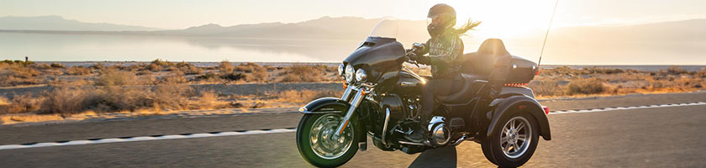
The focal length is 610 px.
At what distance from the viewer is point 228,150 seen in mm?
6699

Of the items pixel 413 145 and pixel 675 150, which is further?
pixel 675 150

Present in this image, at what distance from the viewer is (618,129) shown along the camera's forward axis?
345 inches

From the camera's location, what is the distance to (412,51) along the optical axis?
614 centimetres

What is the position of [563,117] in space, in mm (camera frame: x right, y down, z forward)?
(3571, 563, 10289)

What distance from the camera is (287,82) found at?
29156 millimetres

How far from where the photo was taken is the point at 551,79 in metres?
36.7

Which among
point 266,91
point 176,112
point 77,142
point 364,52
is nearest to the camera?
point 364,52

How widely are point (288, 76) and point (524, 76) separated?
27373 millimetres

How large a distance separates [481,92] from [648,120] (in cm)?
505

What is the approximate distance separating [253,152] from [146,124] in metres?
2.70

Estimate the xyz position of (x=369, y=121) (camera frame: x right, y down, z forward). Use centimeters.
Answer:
(16, 36, 576)

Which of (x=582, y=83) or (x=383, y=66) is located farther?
(x=582, y=83)

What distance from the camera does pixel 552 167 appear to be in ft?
20.1

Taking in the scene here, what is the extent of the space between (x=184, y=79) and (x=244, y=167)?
26.5m

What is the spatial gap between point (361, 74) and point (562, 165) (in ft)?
7.93

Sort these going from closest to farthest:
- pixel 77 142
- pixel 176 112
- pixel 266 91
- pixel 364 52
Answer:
1. pixel 364 52
2. pixel 77 142
3. pixel 176 112
4. pixel 266 91

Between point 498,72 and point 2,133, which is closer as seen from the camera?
point 498,72

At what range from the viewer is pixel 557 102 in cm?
1295

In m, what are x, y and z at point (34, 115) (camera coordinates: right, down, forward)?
(-6.13, 0.61, 11.66)

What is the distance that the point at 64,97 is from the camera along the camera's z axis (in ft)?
40.4

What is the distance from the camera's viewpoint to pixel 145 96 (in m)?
13.4

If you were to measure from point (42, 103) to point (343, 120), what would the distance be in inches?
366
